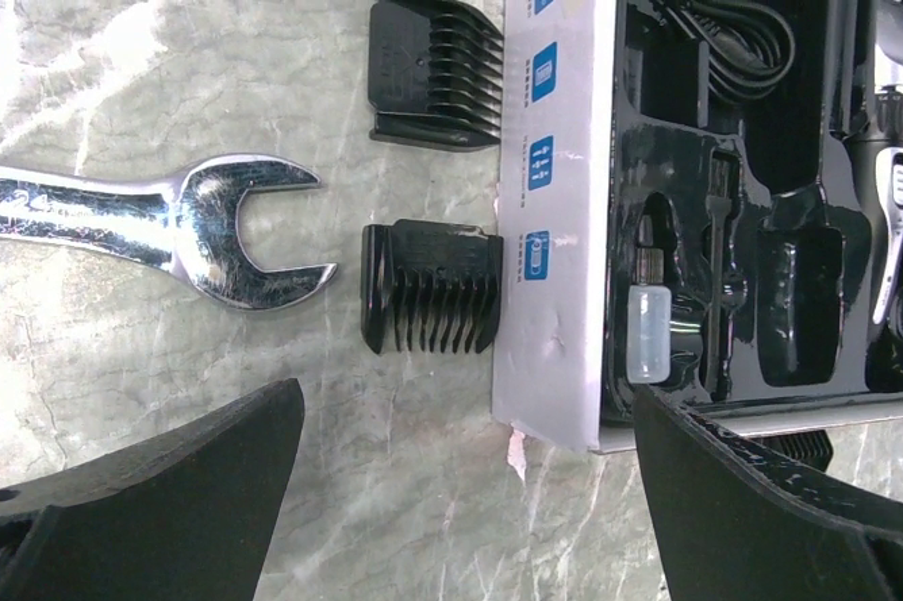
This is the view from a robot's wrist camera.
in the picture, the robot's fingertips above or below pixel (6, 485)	above
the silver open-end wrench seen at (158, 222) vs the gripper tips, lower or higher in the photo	higher
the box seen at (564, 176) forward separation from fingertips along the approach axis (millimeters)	65
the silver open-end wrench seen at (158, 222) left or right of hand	left
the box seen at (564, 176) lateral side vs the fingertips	right
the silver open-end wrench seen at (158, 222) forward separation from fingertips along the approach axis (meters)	0.044
